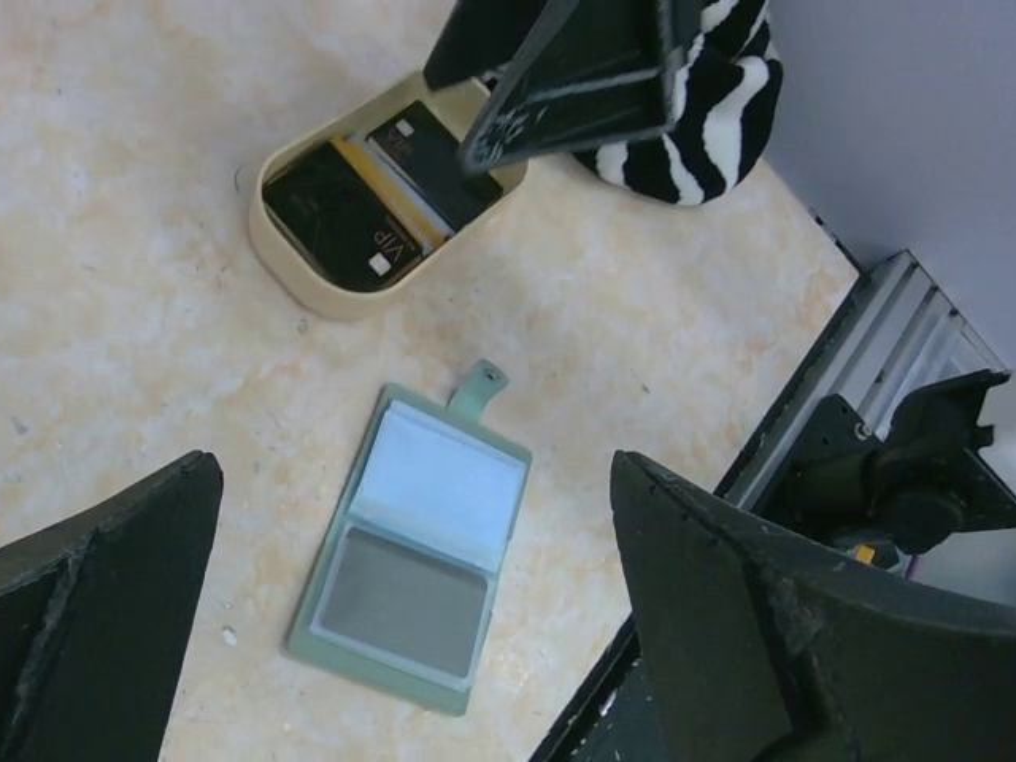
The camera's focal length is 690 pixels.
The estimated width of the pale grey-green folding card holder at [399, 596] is 0.100 m.
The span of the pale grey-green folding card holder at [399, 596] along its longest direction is 0.185 m.
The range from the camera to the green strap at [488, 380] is 0.406 m.
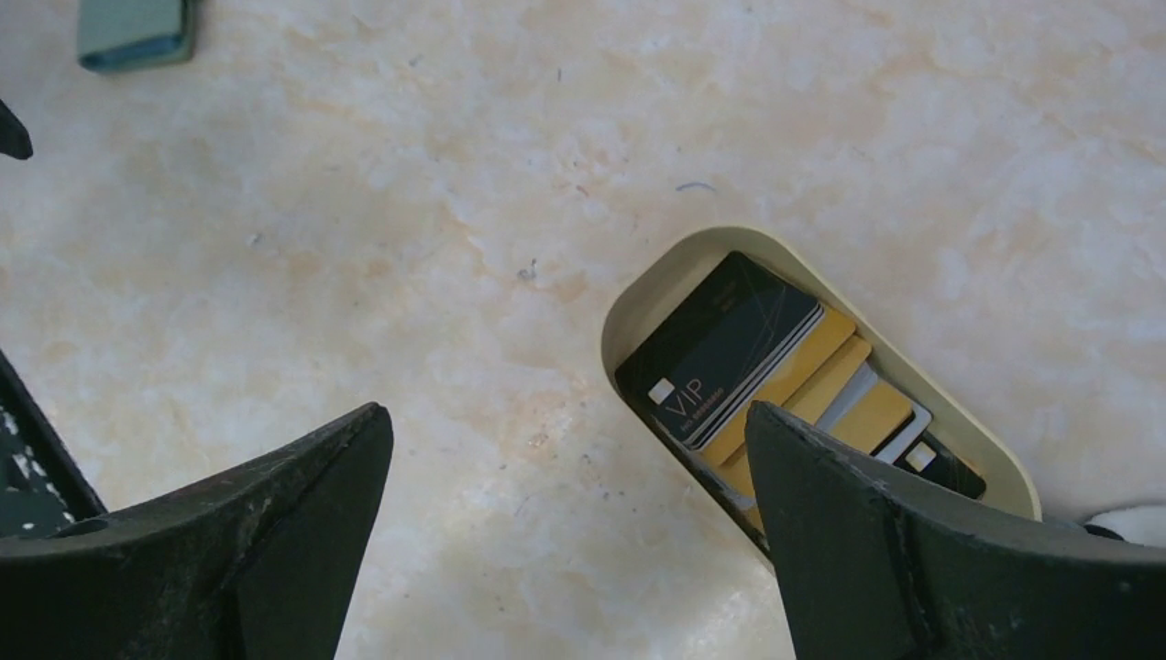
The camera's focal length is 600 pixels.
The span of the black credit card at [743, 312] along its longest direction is 0.088 m.
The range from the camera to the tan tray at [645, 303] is 0.283 m.
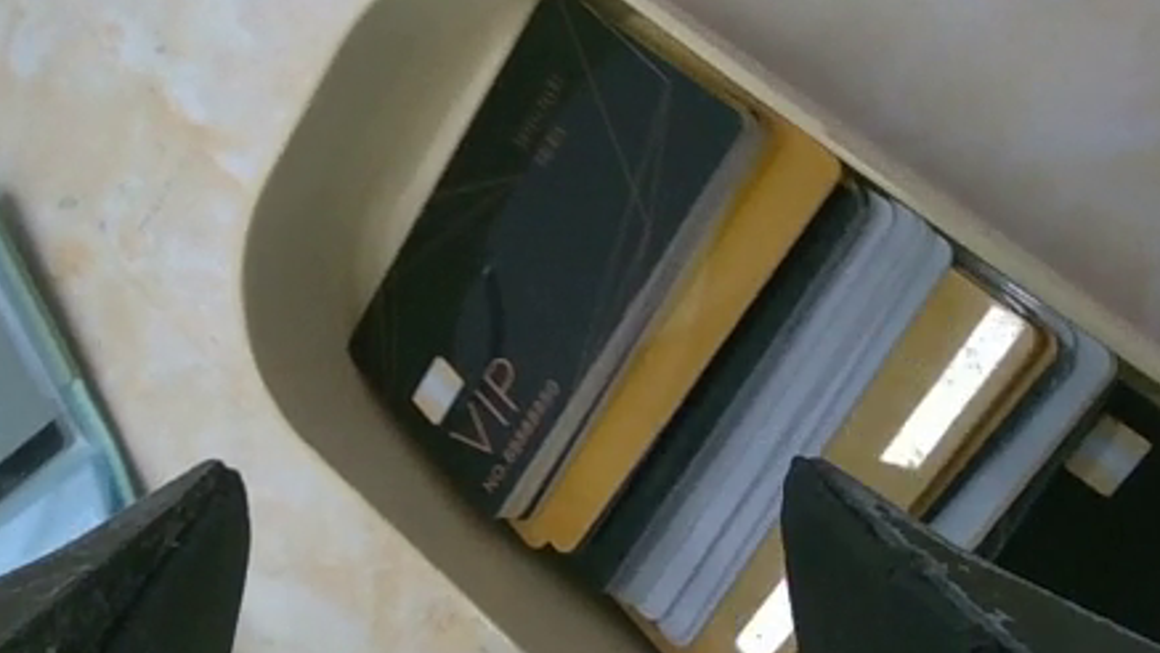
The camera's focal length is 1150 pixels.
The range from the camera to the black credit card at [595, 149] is 0.190 m.
